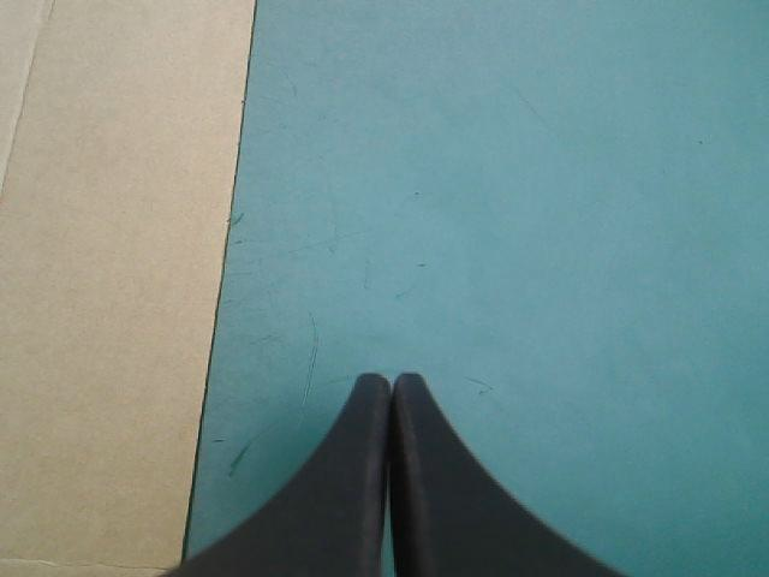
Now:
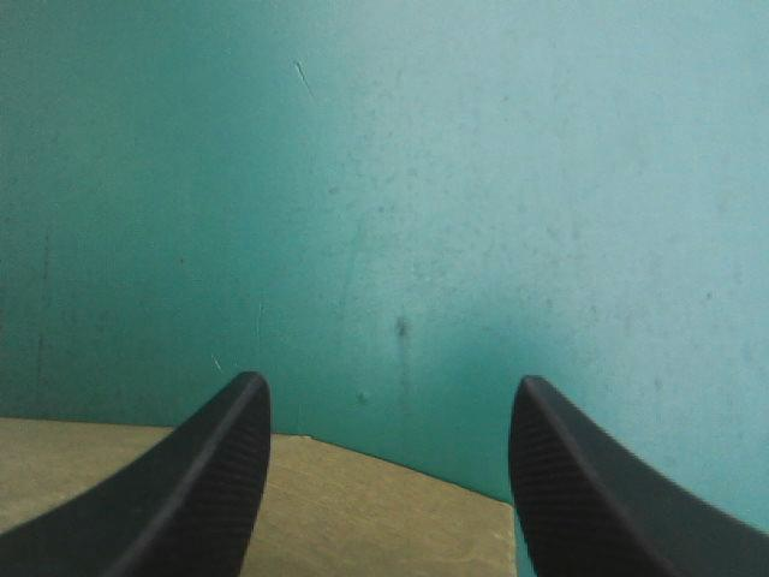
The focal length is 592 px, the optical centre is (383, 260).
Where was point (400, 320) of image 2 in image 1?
out of view
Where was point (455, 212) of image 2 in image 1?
out of view
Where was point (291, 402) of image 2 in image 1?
out of view
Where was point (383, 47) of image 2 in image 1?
out of view
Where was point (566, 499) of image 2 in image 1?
on the gripper
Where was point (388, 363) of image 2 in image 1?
out of view
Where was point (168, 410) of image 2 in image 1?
out of view
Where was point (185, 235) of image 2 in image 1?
out of view
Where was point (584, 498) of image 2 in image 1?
on the gripper
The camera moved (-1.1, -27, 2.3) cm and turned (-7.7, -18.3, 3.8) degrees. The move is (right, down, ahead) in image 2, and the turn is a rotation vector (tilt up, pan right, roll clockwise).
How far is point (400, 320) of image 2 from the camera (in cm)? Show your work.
Match in image 1: out of view, so can't triangulate
Depth ~ 28.0 cm
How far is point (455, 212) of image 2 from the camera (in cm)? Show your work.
Match in image 1: out of view, so can't triangulate
Depth ~ 28.0 cm
